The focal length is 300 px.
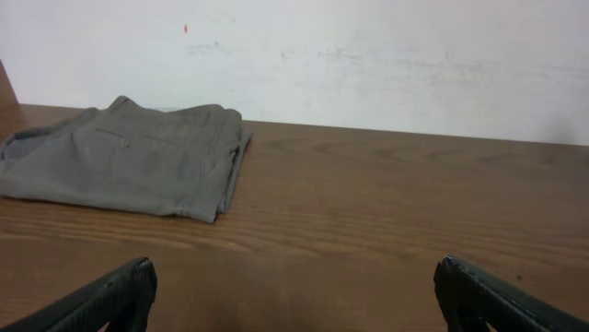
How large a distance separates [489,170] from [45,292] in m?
0.616

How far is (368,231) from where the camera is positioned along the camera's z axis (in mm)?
359

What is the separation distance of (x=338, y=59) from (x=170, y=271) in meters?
0.436

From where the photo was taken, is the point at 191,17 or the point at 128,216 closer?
the point at 128,216

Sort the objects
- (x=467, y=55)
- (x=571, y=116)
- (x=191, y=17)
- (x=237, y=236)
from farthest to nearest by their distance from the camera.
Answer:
(x=571, y=116) → (x=467, y=55) → (x=191, y=17) → (x=237, y=236)

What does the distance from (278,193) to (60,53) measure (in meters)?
0.489

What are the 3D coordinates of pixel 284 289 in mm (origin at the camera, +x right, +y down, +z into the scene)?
(-11, 116, 283)

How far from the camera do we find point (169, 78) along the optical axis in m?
0.560

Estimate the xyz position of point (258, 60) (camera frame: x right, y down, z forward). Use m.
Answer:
(-0.069, -0.193, 0.542)

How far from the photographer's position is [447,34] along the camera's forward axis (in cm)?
52.0

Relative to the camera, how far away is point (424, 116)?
60.0cm

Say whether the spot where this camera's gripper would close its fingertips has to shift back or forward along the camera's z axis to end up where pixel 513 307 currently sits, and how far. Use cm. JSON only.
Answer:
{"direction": "back", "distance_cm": 3.2}

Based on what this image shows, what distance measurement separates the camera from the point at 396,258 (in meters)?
0.325

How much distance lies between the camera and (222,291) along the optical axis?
27.5cm

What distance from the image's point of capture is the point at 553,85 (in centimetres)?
56.6

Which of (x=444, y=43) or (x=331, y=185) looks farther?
(x=444, y=43)

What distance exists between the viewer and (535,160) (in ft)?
1.838

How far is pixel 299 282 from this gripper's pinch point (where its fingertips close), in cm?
21.0

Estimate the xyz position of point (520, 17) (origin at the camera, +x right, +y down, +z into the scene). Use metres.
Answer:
(0.384, -0.255, 0.506)

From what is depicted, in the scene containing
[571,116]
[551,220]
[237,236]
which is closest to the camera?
[237,236]

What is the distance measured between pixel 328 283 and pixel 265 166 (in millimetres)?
225

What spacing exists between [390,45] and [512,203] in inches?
12.65

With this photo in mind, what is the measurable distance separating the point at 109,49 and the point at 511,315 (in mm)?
652

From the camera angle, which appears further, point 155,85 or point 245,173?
point 155,85

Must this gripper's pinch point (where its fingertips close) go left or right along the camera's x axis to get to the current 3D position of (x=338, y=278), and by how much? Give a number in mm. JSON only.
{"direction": "right", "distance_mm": 43}

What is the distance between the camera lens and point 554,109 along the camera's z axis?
59.1 cm

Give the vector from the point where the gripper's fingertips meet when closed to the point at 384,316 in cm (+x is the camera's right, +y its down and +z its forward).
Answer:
(7.9, 10.0, 17.0)
